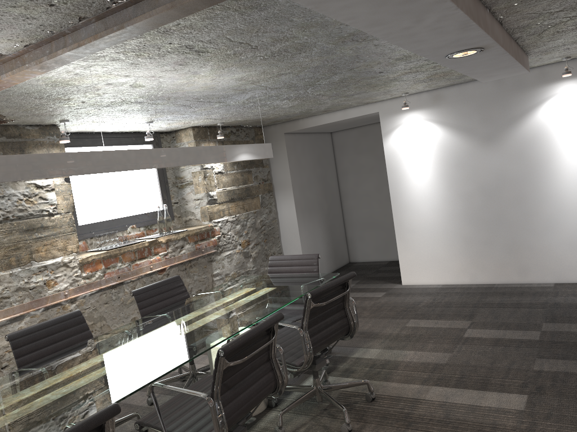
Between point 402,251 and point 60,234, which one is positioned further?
point 402,251

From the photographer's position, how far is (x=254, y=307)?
305cm

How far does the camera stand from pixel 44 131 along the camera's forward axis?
12.8 feet

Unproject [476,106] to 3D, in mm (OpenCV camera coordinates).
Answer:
(1946, -1137, 5158)

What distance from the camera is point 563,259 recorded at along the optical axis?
4957 millimetres

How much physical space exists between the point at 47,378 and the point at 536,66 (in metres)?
4.84

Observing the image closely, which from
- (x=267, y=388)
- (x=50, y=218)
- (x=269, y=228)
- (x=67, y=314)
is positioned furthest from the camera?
(x=269, y=228)

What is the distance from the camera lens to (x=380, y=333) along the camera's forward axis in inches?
171

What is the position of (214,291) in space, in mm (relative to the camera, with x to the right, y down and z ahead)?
(-547, 559, 3716)

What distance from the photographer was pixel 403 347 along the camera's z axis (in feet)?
12.9

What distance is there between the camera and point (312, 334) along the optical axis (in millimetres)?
2833

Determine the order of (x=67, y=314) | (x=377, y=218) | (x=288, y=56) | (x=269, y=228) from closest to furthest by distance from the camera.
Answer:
(x=288, y=56) → (x=67, y=314) → (x=269, y=228) → (x=377, y=218)

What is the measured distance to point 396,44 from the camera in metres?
2.37

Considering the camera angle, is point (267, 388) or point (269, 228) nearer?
point (267, 388)

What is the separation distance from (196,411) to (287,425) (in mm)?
842

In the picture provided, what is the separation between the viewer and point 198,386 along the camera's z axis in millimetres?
2585

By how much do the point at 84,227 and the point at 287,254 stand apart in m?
2.81

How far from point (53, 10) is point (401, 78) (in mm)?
3167

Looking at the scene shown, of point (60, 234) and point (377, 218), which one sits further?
point (377, 218)

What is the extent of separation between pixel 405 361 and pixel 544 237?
7.68 ft

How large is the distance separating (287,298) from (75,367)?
127 cm

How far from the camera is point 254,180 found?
6.24 meters

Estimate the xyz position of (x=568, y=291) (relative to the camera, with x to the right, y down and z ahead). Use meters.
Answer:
(2.64, 0.71, 4.71)
